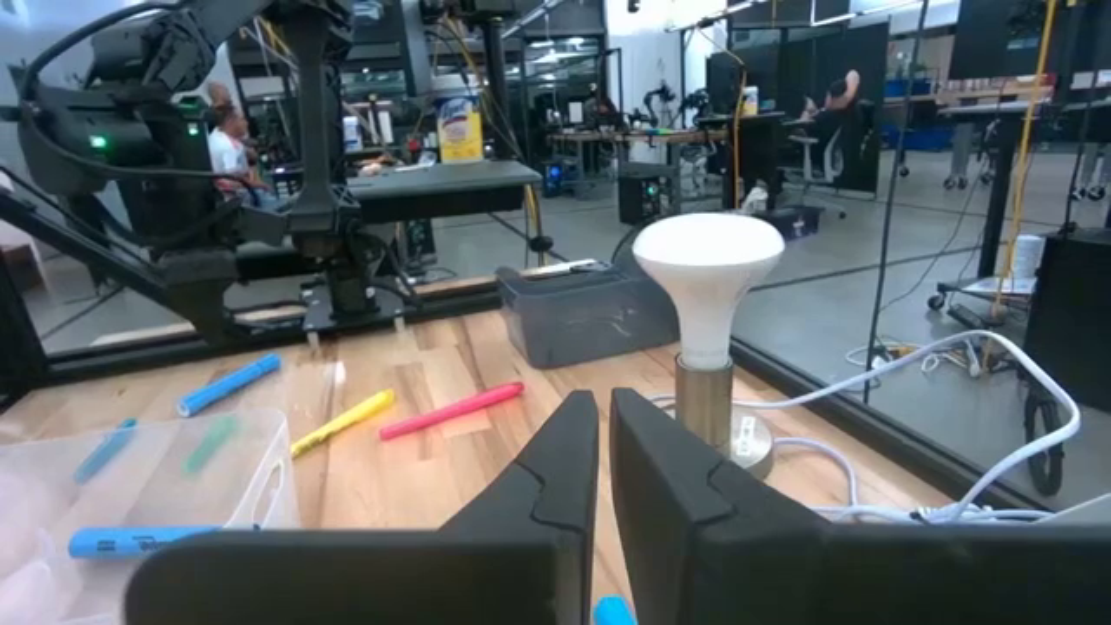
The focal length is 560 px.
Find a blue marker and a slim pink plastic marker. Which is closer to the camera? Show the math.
Blue marker: pixel (233, 379), depth ~ 58.5 cm
Slim pink plastic marker: pixel (507, 391), depth ~ 52.6 cm
Depths: 52.6 < 58.5
Closer to the camera: slim pink plastic marker
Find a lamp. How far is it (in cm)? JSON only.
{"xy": [707, 252], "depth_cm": 33.5}
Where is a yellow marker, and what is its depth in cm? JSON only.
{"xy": [379, 401], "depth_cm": 52.5}
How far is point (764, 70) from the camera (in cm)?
459.5
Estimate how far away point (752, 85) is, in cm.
463.1
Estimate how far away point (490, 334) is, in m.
0.688
